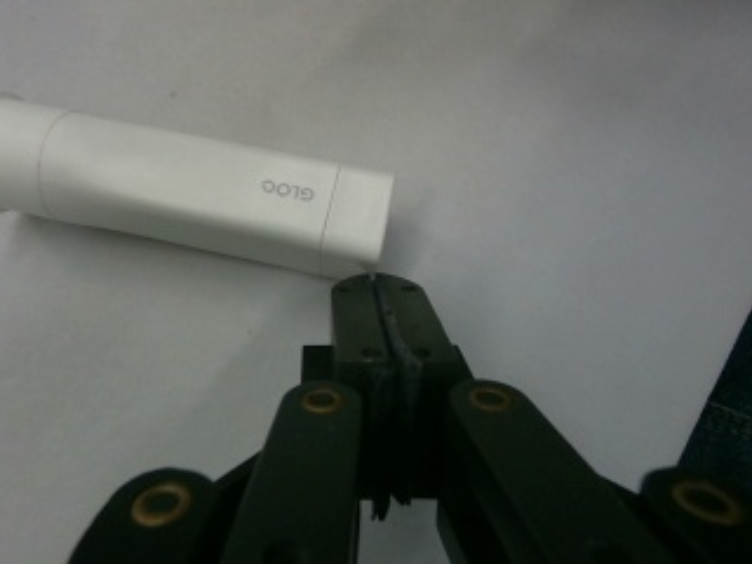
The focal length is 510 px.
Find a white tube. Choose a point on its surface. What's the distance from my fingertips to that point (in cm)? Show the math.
Where the fingertips would meet: at (377, 311), depth ≈ 11.2 cm
White tube: at (219, 196), depth ≈ 10.0 cm
Ahead = object depth - fingertip depth = 10.0 - 11.2 = -1.2 cm
Right of the fingertips ≈ -3.2 cm
Down from the fingertips ≈ -2.3 cm
Straight-line distance = √(ahead² + right² + down²) = √((-1.2)² + (-3.2)² + (-2.3)²) = 4.1 cm
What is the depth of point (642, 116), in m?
0.127
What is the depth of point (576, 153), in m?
0.124
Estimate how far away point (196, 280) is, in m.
0.118
